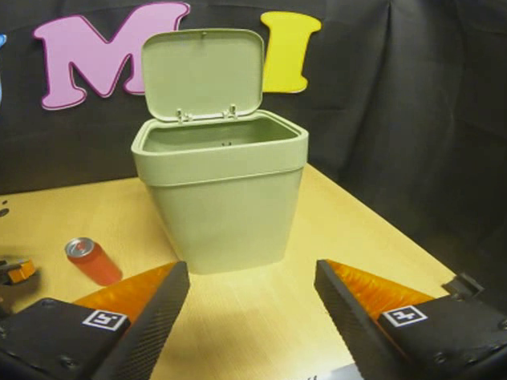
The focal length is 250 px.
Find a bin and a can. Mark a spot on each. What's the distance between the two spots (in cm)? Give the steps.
Bin: pixel (221, 195), depth ≈ 30.4 cm
Can: pixel (92, 260), depth ≈ 32.2 cm
Difference in the image plane ≈ 24.6 cm
Depth difference = 32.2 − 30.4 = 1.8 cm
Straight-line distance = √(difference in the image plane² + depth difference²) = √(24.6² + 1.8²) = 24.7 cm
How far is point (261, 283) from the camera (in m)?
0.397
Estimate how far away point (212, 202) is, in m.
0.308
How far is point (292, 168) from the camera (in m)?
0.308
